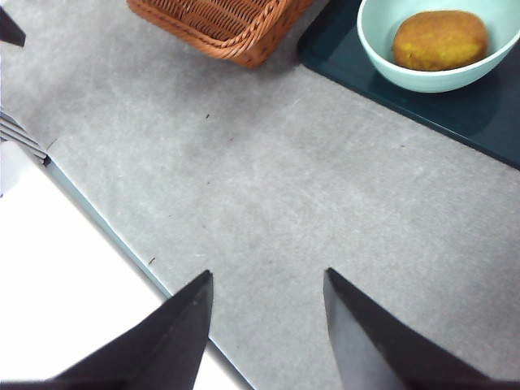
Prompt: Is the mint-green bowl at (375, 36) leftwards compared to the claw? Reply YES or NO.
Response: NO

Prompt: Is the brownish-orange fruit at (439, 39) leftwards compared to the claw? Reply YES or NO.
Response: NO

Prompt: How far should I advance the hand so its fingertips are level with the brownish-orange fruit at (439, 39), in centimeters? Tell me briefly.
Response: 19.9 centimetres in the pointing direction.

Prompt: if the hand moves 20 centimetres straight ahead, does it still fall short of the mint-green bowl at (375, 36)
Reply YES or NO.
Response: YES

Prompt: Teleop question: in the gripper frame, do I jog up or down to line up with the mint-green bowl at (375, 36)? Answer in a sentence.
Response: Shift up.

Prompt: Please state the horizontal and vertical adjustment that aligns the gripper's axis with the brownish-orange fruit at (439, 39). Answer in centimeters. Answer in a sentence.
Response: Move 13.1 centimetres right and 8.0 centimetres up.

